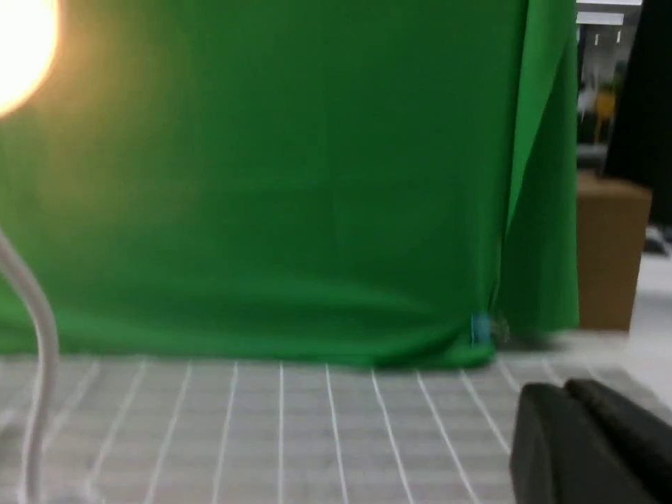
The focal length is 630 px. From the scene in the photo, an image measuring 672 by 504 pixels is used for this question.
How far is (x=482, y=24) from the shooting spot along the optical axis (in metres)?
0.610

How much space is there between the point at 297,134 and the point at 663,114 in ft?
1.520

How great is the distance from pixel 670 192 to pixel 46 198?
28.59 inches

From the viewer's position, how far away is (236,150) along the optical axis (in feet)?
2.064

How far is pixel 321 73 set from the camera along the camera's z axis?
0.612 m

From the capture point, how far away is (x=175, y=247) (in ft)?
2.138

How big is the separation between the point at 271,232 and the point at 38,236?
23.2cm

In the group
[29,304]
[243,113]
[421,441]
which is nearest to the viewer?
[29,304]

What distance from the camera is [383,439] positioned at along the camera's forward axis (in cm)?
54.7

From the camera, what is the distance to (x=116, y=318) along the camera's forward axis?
2.185 feet

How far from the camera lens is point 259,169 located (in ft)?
2.088

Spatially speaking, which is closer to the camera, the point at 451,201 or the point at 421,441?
the point at 421,441

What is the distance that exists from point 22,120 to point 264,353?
33.0 cm

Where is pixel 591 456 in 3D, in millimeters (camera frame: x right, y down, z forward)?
(34, 28, 86)

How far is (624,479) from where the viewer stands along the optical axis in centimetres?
8.0

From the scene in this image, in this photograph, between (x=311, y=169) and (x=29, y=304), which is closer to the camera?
(x=29, y=304)

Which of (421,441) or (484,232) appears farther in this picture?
(484,232)

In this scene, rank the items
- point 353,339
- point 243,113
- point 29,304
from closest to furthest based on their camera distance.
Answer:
point 29,304
point 243,113
point 353,339

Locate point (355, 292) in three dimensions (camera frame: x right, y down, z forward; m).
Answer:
(0.021, 0.044, 0.678)

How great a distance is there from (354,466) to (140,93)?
0.392 metres

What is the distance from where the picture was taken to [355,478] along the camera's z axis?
491 millimetres

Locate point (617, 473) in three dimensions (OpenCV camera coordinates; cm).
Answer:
(3.6, 2.8, 8.1)

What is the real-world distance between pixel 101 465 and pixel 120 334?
196mm
